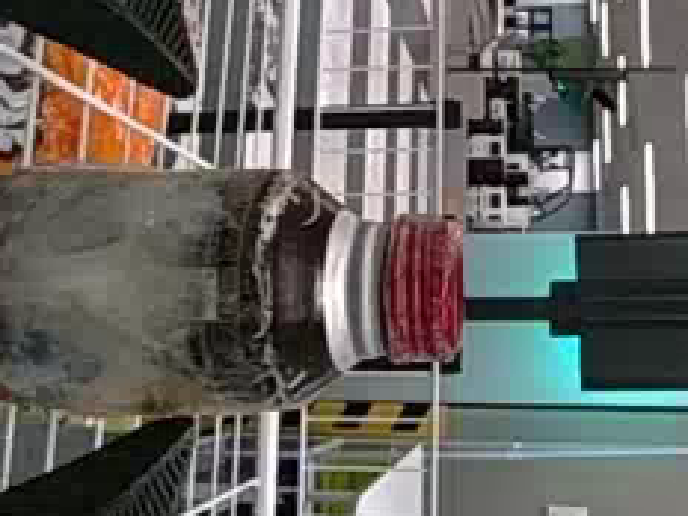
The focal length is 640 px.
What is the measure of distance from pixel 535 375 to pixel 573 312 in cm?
83.0

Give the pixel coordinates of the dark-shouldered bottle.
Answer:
(146, 292)

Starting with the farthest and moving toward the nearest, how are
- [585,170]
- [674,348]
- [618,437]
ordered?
[585,170]
[618,437]
[674,348]

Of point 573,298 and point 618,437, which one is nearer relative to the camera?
point 573,298

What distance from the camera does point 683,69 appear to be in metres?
5.79

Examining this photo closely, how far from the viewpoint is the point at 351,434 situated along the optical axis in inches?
78.35

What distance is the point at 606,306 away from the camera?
1192mm

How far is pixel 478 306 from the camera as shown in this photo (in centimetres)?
126.9

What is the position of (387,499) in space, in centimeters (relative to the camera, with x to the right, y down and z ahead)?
(8.3, 44.5, 118.3)

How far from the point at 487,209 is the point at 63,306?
9014mm

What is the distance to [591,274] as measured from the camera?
130.5 cm

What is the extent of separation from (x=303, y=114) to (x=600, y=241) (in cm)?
81.8

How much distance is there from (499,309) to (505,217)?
7867mm

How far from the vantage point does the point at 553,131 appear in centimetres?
929.1

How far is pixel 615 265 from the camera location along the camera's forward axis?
129.8cm

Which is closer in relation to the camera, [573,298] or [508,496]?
[573,298]

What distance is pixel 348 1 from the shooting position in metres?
3.60

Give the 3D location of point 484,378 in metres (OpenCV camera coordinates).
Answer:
(0.454, 0.385, 2.016)
